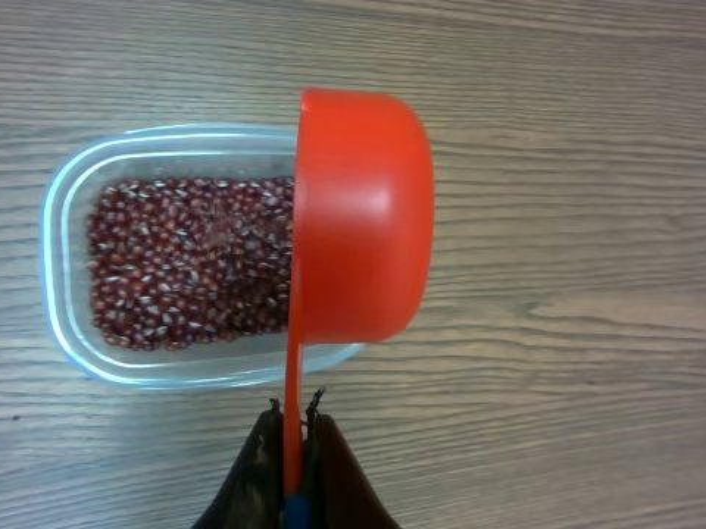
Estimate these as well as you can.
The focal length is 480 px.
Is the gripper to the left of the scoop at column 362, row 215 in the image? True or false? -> True
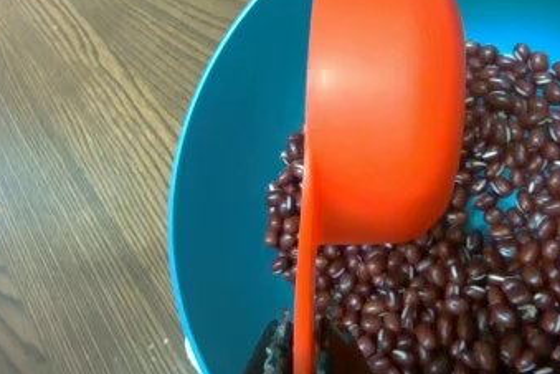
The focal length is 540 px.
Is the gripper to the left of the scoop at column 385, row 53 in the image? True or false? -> True
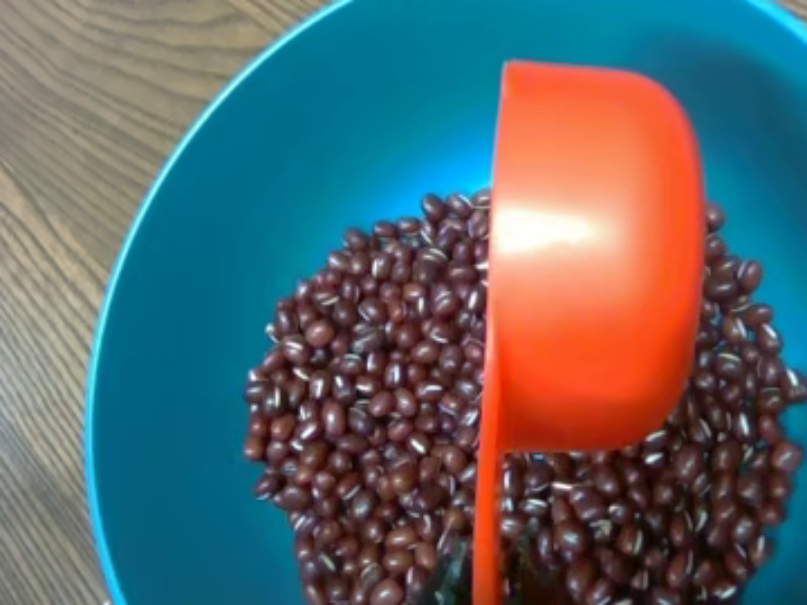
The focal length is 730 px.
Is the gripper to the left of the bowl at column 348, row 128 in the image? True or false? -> False
